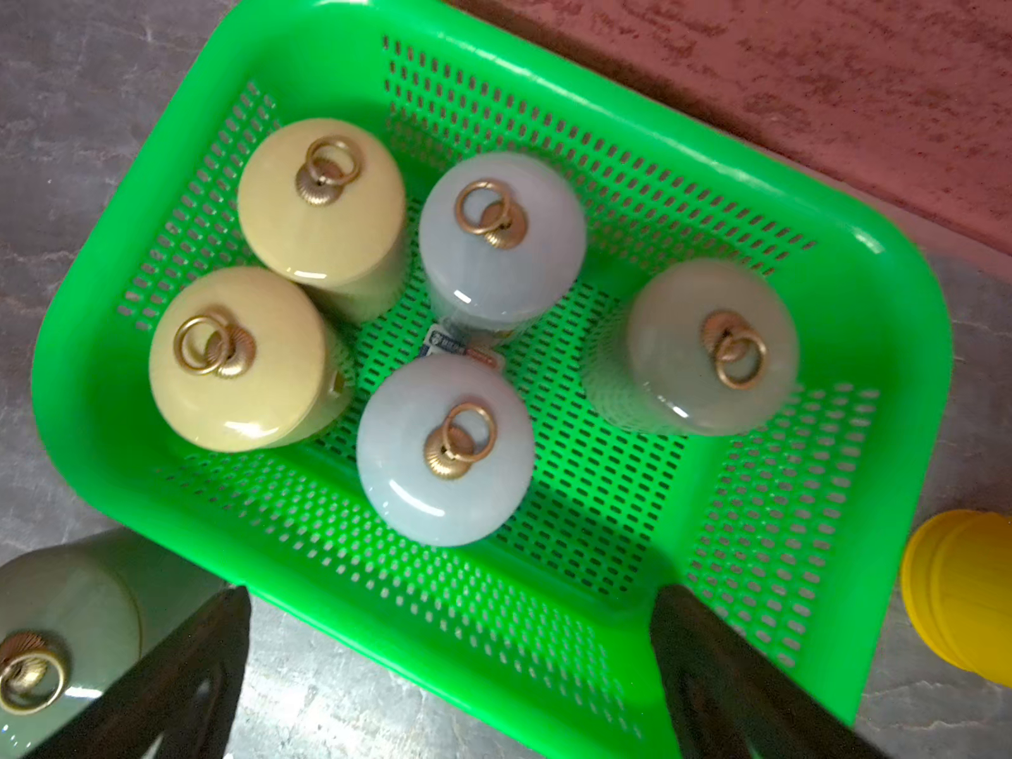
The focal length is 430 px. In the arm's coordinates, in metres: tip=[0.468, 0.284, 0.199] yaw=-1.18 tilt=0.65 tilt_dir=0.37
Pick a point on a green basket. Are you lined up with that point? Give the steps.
Green basket: at (436, 638)
Spot straight below the gripper: (441, 538)
Offset right in the image ≈ -0.001 m
Offset up in the image ≈ -0.037 m
Image right, in the arm's axes = (cos(yaw), sin(yaw)) = (cos(-1.18), sin(-1.18)) = (0.381, -0.925)
Image up, in the arm's axes = (-sin(yaw), cos(yaw)) = (0.925, 0.381)
Move = offset right * image right + offset up * image up = -0.001 * (0.381, -0.925) + (-0.037) * (0.925, 0.381) = (-0.035, -0.013) m
Goal = tip + move = (0.468, 0.284) + (-0.035, -0.013) = (0.433, 0.271) m
Distance to move = sqrt((-0.035)^2 + (-0.013)^2) = 0.037 m
Lined up (within 0.02 m)? 0.037 >= 0.02, so no
